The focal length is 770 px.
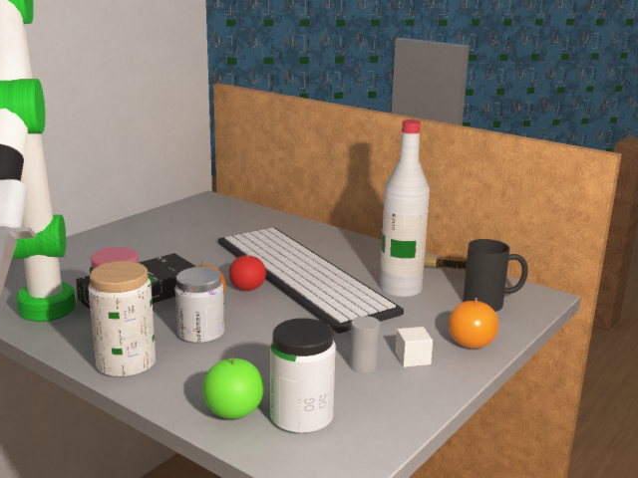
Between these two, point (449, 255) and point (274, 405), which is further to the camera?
point (449, 255)

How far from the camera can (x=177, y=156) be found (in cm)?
176.5

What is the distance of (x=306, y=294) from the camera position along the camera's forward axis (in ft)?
4.284

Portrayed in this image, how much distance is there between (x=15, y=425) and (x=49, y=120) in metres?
0.626

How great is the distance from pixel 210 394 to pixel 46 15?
838 mm

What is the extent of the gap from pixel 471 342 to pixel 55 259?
662 mm

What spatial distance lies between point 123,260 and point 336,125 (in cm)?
66.9

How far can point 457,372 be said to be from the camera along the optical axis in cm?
111.1

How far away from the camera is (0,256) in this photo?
33.72 inches

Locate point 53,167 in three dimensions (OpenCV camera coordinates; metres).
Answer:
(-0.517, -0.139, 1.509)

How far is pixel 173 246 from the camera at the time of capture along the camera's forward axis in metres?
1.536

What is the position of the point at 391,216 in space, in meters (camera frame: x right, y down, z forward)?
(0.122, -0.038, 1.301)

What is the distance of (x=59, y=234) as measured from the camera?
1198 mm

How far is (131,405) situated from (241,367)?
165mm

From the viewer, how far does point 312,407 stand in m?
0.951

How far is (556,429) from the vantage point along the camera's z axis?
152.0 cm

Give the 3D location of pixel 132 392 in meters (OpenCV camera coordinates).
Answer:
(-0.253, 0.209, 1.049)

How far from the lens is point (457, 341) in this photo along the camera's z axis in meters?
1.167

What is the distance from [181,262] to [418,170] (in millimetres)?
443
